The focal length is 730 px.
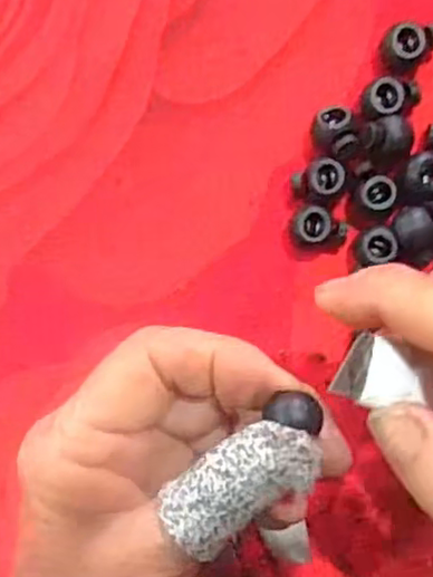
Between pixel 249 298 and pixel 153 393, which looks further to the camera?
pixel 249 298

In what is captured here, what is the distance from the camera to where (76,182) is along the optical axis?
10.70 inches

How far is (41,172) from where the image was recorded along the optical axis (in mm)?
271

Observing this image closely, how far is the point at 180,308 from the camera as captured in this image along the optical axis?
269mm

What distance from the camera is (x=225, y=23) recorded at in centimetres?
27.3

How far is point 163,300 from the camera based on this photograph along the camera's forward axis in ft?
0.884

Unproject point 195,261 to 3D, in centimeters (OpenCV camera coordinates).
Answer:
(-0.8, -0.9, 26.9)

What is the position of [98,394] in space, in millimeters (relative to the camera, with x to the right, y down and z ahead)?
(-32, 29, 193)

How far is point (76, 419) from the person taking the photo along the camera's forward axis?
0.192 m

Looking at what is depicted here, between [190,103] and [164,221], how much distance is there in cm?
4.2

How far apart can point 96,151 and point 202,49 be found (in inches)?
2.00

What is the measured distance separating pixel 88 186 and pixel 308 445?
137mm

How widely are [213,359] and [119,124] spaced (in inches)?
4.47

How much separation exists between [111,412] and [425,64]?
164 millimetres

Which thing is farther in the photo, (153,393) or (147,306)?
(147,306)

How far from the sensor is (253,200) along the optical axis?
267 mm

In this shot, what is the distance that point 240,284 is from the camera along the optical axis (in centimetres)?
26.7

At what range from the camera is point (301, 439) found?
0.594 ft

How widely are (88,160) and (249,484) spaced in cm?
14.0

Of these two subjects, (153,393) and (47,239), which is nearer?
(153,393)

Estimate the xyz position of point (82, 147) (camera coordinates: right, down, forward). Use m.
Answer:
(-0.048, -0.049, 0.272)
